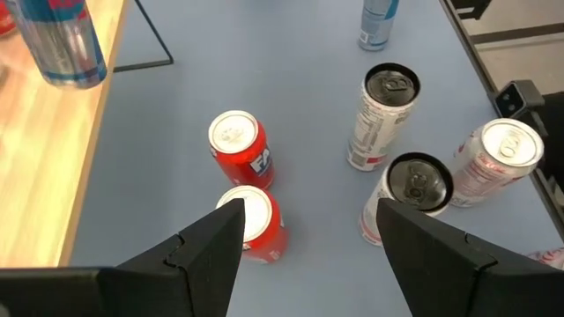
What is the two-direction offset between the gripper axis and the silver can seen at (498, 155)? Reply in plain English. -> The alignment correction needed for the silver can seen at (498, 155) in the gripper's own frame is 195 millimetres to the right and 33 millimetres down.
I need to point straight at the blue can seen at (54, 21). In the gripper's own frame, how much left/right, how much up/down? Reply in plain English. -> In the gripper frame, pointing the fingers straight at the blue can seen at (54, 21) calls for a shift of 195 millimetres to the left and 83 millimetres up.
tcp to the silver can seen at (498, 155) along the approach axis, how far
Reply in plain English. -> The silver can seen at (498, 155) is 161 millimetres ahead.
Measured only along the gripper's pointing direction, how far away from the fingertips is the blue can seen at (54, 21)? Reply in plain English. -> About 153 millimetres along the axis.
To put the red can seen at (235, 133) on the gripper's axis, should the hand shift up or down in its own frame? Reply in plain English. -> To aim directly at the red can seen at (235, 133), the end effector must shift, in its own frame, down.
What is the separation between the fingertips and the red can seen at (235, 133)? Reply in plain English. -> About 210 millimetres straight-line.
